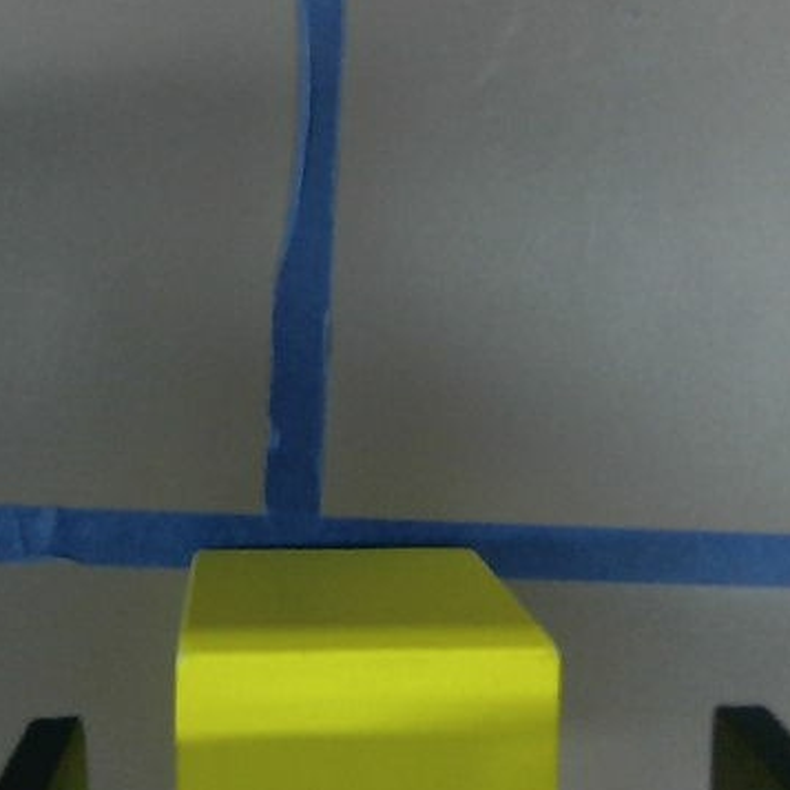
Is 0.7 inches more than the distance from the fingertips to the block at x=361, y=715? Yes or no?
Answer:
no
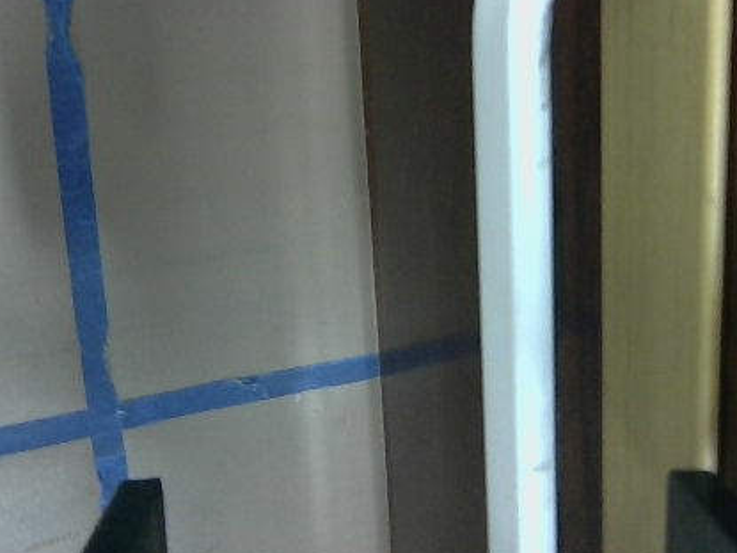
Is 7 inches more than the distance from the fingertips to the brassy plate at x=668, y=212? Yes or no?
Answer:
yes
